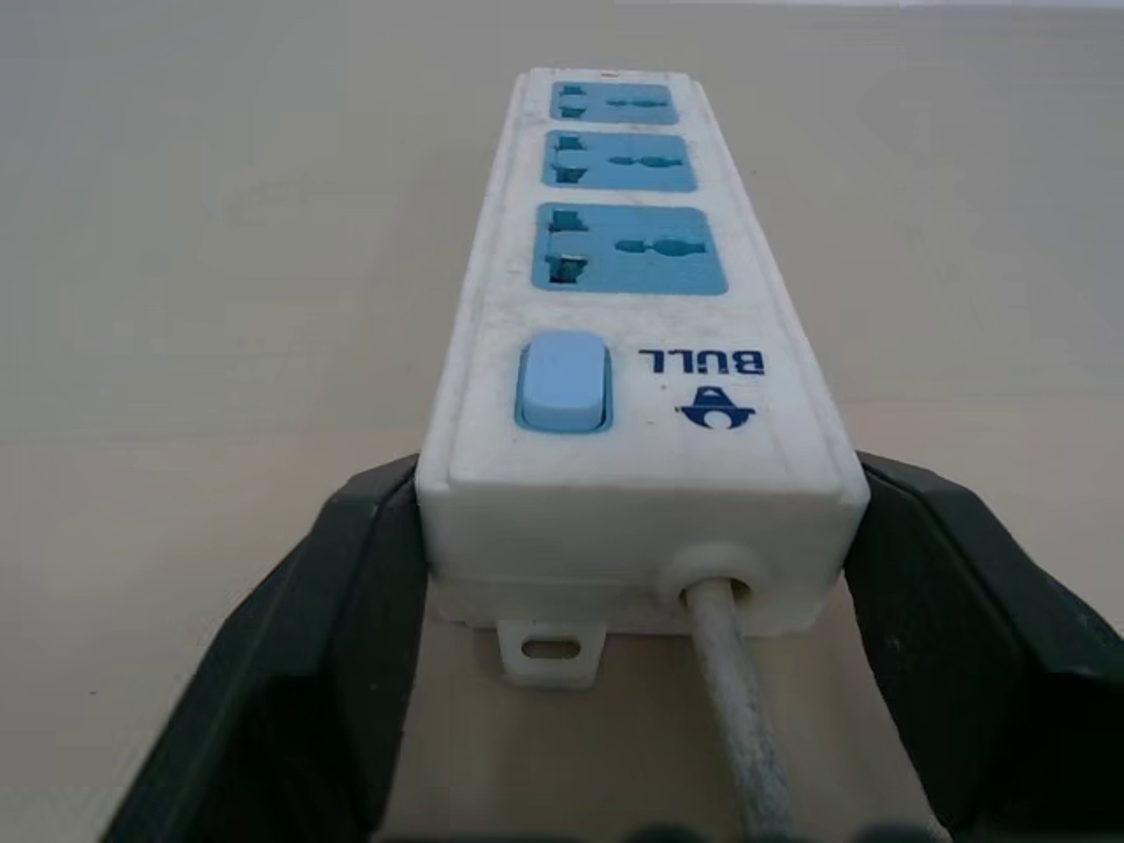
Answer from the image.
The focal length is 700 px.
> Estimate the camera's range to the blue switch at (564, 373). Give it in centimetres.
8.8 centimetres
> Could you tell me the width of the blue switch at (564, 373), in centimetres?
1.1 centimetres
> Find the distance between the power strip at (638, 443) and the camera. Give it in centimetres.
8.4 centimetres
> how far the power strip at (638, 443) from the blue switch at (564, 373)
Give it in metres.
0.013 metres
